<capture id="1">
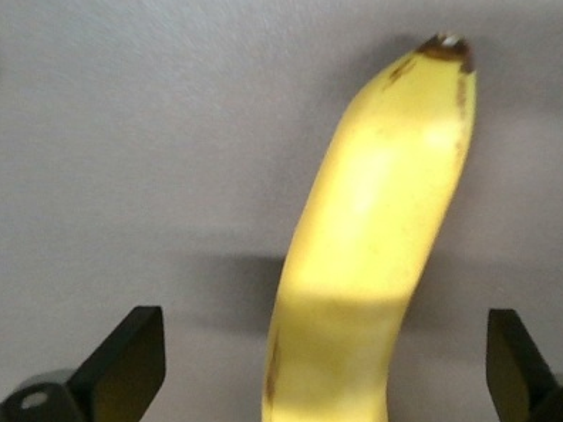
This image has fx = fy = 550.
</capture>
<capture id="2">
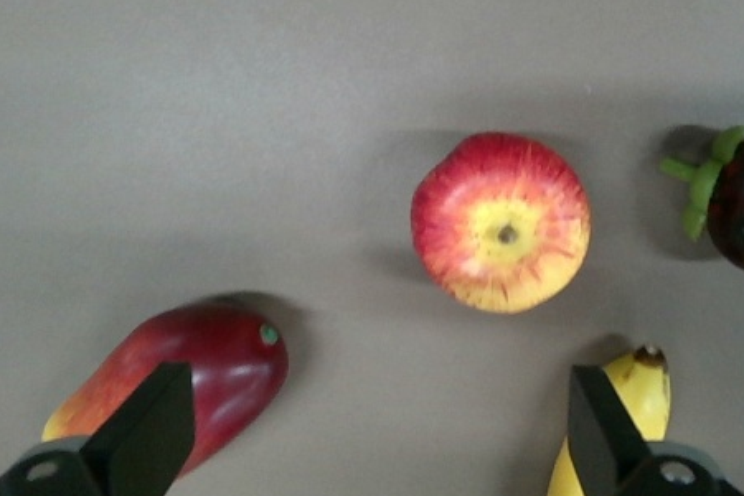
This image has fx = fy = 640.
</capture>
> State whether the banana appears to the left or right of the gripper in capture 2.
right
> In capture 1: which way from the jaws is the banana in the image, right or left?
right
